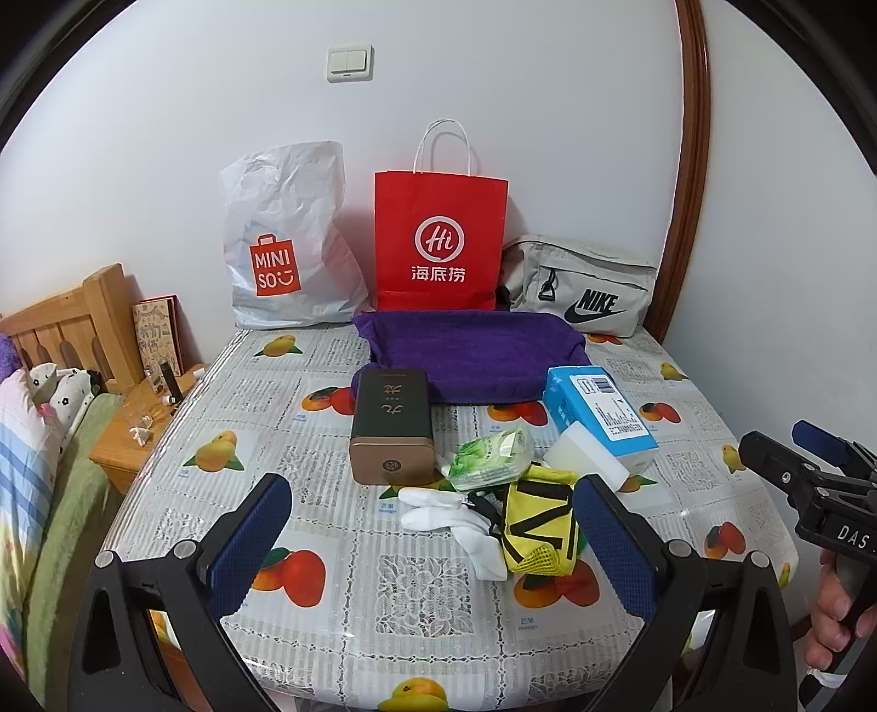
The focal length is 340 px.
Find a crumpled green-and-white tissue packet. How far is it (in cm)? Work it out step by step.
Location: (490, 454)
Opposite edges: (445, 476), (533, 448)
Size in pixels = sqrt((533 - 445)**2 + (476 - 448)**2) = 92 px
Real size ~ 8.6 cm
Depth = focal length * real size / size in pixels = 340 * 8.6 / 92 = 31.8 cm
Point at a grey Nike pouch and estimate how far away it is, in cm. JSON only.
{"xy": [584, 287], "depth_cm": 58.7}
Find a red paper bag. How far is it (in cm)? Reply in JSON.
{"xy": [438, 241], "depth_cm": 54.9}
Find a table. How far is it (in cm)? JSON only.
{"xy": [340, 619], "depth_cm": 21.4}
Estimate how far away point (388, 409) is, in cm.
33.5
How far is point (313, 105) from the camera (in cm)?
46.9
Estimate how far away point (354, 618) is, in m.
0.216
